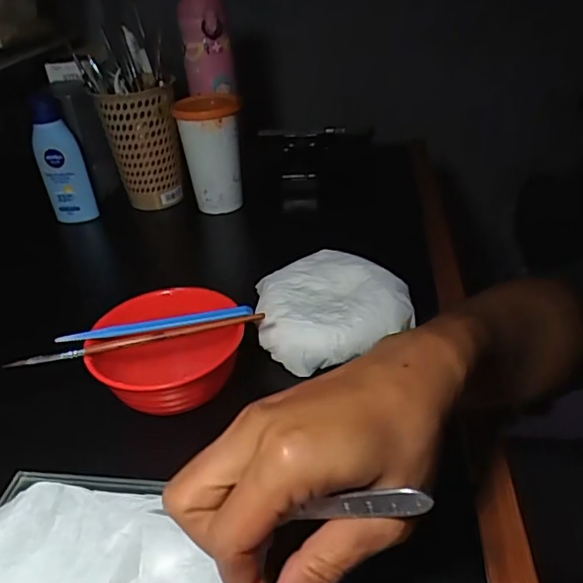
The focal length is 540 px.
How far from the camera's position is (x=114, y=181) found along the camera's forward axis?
70.9 cm

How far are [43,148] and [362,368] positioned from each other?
20.15 inches

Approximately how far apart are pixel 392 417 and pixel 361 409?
0.57 inches

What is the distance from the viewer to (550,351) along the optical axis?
1.138ft

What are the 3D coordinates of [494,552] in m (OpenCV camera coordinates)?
(0.107, 0.137, 0.286)

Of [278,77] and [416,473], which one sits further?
[278,77]

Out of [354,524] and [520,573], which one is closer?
[354,524]

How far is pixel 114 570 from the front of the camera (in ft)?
0.89

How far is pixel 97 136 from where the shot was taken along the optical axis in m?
0.67

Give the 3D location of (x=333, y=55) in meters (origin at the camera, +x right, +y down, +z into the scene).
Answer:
(0.064, -0.358, 0.825)

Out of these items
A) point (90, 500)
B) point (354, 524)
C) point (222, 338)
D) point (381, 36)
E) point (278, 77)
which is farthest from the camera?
point (278, 77)

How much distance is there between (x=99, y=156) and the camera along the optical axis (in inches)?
27.02

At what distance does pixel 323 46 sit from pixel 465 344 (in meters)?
0.64

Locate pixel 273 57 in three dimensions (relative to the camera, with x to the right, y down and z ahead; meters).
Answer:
(-0.026, -0.334, 0.774)

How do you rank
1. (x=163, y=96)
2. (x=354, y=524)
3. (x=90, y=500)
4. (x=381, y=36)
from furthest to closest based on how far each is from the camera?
(x=381, y=36), (x=163, y=96), (x=90, y=500), (x=354, y=524)

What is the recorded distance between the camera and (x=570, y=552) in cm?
101.8

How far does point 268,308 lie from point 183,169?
0.31 m

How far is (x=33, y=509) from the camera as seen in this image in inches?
11.76

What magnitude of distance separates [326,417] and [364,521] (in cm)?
4.6

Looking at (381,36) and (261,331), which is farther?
(381,36)

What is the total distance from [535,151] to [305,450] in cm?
91.4

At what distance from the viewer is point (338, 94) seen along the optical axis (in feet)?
3.07

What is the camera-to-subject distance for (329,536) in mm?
230
